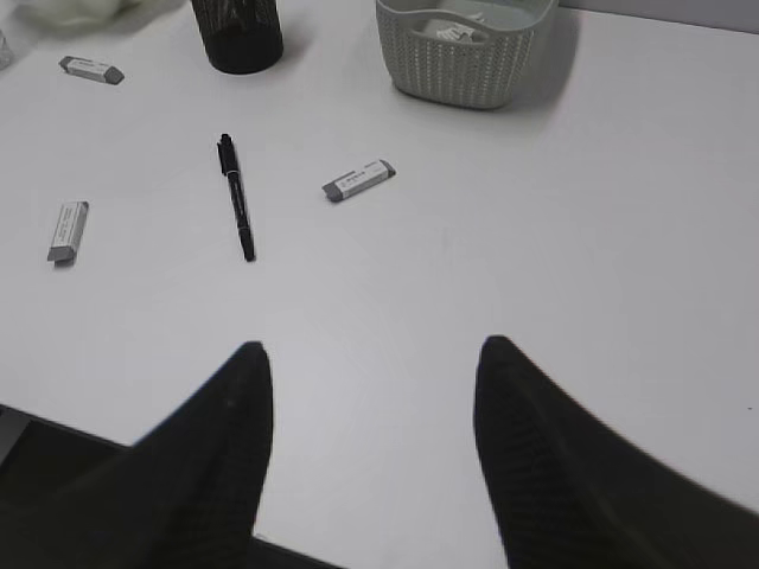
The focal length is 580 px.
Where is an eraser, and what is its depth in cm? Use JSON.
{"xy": [377, 171], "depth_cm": 47.8}
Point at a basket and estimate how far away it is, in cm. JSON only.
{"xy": [454, 52], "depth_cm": 48.2}
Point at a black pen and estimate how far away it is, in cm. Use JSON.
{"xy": [230, 171], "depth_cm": 48.4}
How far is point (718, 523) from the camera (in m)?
0.06
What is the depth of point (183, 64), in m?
0.59
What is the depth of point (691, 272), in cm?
41.8
